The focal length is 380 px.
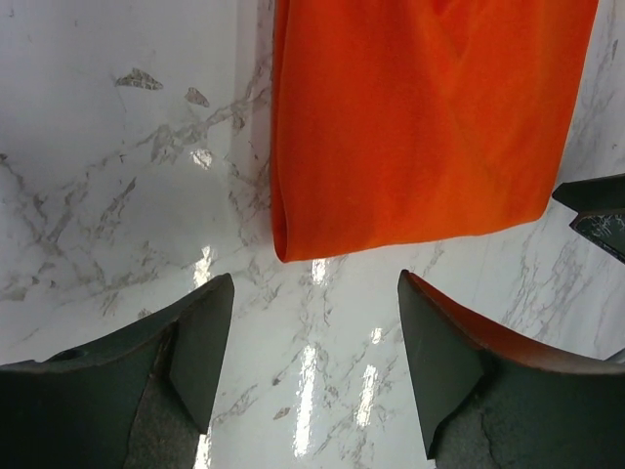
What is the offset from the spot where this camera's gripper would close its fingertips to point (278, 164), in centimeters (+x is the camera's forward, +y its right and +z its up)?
(0.5, -1.4, 4.7)

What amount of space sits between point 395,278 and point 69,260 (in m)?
0.173

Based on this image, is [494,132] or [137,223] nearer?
[137,223]

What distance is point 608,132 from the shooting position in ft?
1.128

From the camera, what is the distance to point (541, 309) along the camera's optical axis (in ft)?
1.256

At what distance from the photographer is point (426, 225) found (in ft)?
0.630

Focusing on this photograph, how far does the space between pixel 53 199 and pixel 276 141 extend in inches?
3.19

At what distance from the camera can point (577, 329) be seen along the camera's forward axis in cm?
46.5

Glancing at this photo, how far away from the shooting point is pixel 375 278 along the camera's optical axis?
22.9cm

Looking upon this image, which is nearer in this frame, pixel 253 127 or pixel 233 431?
pixel 253 127

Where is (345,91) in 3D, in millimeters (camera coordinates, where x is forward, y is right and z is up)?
(147, 11, 56)

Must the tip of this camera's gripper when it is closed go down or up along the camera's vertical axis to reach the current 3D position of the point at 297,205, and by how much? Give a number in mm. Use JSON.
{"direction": "up", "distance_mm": 31}

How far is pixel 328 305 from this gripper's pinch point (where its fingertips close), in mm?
68

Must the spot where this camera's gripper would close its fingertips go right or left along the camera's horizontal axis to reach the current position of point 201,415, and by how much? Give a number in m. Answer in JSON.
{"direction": "left", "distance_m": 0.032}

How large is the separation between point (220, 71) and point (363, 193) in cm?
7.5

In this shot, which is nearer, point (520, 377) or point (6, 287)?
point (520, 377)

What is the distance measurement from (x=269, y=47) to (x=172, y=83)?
4.1 centimetres

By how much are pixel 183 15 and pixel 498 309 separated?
317 millimetres

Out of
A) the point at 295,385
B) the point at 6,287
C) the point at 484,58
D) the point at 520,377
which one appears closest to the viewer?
the point at 520,377

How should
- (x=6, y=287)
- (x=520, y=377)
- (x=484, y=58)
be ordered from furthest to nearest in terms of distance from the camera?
(x=484, y=58) → (x=6, y=287) → (x=520, y=377)

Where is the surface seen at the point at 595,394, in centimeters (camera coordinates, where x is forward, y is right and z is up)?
(4.6, 3.4, -1.9)

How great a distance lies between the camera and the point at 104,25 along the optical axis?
120 mm

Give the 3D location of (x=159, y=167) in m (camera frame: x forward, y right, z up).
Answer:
(0.142, -0.059, 0.026)

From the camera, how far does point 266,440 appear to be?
0.220m

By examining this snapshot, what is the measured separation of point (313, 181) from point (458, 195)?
0.083 metres

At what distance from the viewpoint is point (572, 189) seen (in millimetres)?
303

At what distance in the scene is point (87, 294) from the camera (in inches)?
5.58
